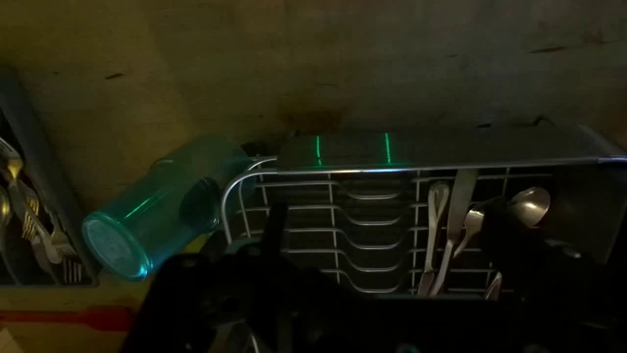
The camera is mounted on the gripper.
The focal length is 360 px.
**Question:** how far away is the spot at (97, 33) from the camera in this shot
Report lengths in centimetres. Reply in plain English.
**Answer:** Relative to the camera, the spot at (97, 33) sits at a depth of 37.5 centimetres.

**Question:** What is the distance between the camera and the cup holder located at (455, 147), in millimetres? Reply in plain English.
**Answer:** The cup holder located at (455, 147) appears at a camera distance of 301 millimetres.

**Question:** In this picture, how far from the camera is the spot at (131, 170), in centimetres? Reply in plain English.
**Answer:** The z-distance from the camera to the spot at (131, 170) is 45.0 centimetres.

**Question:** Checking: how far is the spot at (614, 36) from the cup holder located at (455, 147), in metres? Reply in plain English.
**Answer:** The estimated distance from the cup holder located at (455, 147) to the spot at (614, 36) is 0.186 metres.

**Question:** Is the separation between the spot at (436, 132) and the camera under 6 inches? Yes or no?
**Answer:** No

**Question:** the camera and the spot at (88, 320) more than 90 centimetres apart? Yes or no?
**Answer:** No

